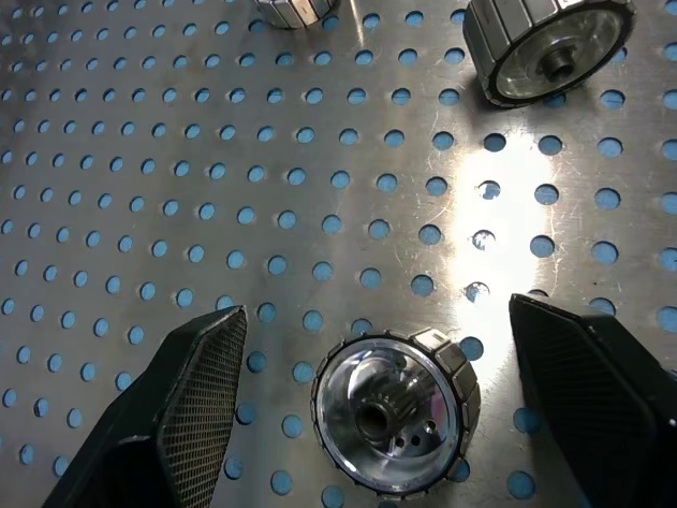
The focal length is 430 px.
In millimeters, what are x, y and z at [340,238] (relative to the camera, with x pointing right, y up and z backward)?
(1, 5, -137)

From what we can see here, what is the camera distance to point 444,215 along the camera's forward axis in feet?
0.423

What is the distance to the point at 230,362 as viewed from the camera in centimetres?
9.6

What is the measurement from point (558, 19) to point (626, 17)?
0.018 metres

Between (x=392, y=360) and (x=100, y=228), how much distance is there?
13.6cm

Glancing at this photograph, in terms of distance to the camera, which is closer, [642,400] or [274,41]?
[642,400]

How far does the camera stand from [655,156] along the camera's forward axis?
0.118m

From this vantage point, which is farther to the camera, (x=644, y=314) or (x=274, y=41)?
(x=274, y=41)

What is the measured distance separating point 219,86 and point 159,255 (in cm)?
7.2

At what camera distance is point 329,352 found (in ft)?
0.383

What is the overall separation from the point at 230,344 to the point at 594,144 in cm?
11.7

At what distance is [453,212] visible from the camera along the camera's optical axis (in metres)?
0.128

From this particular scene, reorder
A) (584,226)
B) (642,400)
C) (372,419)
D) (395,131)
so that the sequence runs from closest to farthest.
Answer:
(642,400)
(372,419)
(584,226)
(395,131)

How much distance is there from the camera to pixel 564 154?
0.408 ft

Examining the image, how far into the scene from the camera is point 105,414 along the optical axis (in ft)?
0.212

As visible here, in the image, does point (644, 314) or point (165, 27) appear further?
point (165, 27)

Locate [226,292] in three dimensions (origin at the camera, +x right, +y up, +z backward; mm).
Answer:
(-38, -13, -144)

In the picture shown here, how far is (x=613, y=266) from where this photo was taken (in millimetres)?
114

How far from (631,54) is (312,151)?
0.340 feet

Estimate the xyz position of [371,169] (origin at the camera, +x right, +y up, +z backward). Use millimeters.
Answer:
(11, 28, -140)

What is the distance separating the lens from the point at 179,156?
0.167 m

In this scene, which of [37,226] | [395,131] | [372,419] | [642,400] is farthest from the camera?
[37,226]

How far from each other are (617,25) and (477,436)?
11.3cm
